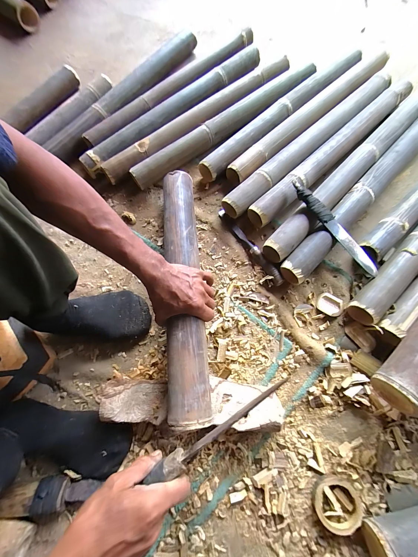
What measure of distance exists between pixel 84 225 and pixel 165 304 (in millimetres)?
171

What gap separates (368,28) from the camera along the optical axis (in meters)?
0.794

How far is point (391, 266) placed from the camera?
48.0cm

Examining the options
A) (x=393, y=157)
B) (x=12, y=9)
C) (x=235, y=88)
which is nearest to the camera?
(x=393, y=157)

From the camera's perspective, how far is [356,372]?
18.22 inches

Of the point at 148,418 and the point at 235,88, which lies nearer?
the point at 148,418

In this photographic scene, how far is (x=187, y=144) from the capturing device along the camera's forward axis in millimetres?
598

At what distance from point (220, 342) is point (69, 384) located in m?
0.328

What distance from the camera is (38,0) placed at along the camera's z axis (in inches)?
31.28

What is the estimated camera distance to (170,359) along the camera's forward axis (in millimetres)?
386

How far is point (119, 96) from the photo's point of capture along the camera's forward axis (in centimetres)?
64.3

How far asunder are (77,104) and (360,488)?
111.2cm

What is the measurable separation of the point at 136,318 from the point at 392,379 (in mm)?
484

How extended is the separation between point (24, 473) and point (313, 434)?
0.556 meters

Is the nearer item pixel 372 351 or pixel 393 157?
pixel 372 351

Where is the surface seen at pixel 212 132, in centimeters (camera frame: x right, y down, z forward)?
(1.0, -40.0, 61.0)

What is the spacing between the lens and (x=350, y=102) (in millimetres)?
626

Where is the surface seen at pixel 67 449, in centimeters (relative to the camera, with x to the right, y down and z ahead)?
(-25.4, 30.7, 40.0)

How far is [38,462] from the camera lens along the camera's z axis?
428 millimetres

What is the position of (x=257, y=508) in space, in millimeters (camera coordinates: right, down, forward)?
(87, 417, 405)

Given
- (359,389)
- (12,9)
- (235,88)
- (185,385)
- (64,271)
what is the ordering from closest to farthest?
(64,271) < (185,385) < (359,389) < (235,88) < (12,9)

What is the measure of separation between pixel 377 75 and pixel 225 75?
443 millimetres

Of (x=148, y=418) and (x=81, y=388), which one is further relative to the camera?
(x=81, y=388)
